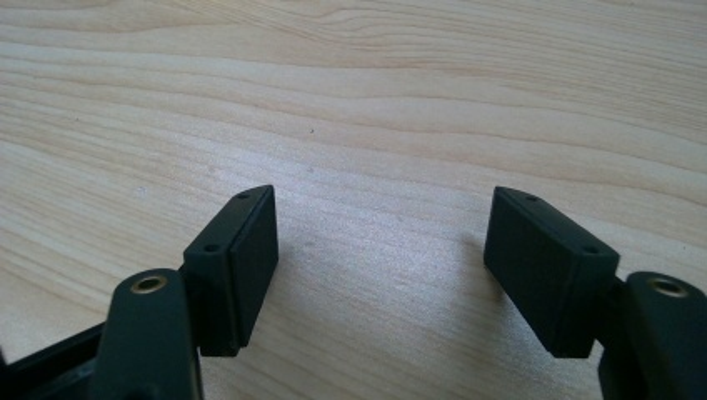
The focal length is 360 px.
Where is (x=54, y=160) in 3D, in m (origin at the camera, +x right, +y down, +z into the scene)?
(-0.103, -0.014, 0.124)

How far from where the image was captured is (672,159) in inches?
5.03

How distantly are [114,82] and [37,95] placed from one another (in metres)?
0.03

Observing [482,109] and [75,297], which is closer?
[75,297]

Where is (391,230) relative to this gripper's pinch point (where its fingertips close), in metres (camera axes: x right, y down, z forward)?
(0.003, 0.001, 0.000)

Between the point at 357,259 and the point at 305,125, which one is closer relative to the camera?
the point at 357,259

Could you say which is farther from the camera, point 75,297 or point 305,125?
point 305,125

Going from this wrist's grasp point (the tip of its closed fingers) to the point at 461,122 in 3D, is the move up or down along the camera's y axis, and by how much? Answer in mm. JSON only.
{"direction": "up", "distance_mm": 37}

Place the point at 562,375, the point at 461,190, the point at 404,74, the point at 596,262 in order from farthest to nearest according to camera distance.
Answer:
the point at 404,74
the point at 461,190
the point at 562,375
the point at 596,262

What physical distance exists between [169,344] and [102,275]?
72 mm

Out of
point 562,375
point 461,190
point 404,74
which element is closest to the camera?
point 562,375

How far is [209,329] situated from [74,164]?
95mm

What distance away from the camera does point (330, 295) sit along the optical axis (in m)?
0.10

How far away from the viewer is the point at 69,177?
12.1 cm

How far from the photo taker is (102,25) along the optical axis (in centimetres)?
15.7

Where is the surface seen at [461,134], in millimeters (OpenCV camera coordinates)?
(40, -24, 131)

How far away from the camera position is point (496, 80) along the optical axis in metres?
0.14

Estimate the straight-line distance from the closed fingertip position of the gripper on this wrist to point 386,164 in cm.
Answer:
2.4

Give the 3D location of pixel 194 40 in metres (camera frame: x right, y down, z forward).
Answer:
(-0.067, -0.068, 0.152)

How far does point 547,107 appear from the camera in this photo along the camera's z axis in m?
0.14

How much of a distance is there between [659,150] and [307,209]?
0.418 feet

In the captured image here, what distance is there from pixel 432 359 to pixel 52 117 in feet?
0.51

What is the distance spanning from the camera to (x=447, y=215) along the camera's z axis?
0.379 feet

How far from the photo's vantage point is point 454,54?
5.96 inches

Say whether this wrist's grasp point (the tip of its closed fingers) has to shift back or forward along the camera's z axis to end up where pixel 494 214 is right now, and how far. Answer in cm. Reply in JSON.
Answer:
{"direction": "back", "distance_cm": 2.1}

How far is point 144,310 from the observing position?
5.7 cm

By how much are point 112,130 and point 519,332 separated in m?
0.15
